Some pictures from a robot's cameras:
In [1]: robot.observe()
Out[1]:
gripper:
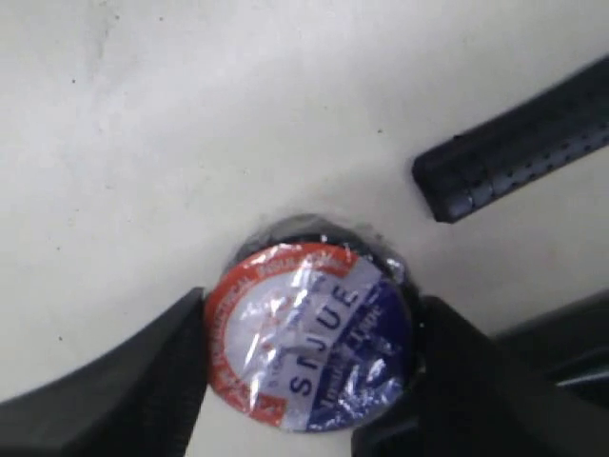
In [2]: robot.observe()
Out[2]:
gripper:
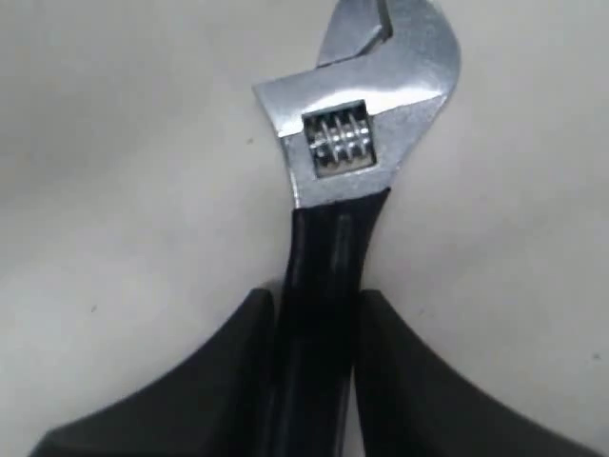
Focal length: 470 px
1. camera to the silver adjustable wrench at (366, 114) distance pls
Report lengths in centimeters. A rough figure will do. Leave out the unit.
11
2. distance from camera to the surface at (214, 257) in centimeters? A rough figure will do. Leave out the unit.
12
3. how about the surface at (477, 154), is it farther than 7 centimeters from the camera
Yes.
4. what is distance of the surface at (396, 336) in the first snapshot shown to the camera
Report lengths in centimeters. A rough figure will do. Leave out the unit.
11
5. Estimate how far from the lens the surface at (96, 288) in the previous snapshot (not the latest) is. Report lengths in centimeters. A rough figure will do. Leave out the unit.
17
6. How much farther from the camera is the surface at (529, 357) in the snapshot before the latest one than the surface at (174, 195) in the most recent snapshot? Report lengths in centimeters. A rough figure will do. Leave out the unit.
3
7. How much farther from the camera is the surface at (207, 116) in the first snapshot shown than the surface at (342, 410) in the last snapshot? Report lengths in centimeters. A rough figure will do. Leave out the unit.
3
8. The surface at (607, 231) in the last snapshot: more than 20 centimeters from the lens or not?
No.
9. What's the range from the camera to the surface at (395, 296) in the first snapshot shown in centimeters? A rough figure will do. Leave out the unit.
11
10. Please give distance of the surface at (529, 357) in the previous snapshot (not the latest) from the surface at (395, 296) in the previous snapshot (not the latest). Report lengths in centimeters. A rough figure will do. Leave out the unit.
7
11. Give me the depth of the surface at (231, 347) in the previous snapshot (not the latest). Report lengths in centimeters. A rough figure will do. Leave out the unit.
11
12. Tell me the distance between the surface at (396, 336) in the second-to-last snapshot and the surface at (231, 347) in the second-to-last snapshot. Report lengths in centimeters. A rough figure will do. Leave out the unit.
4
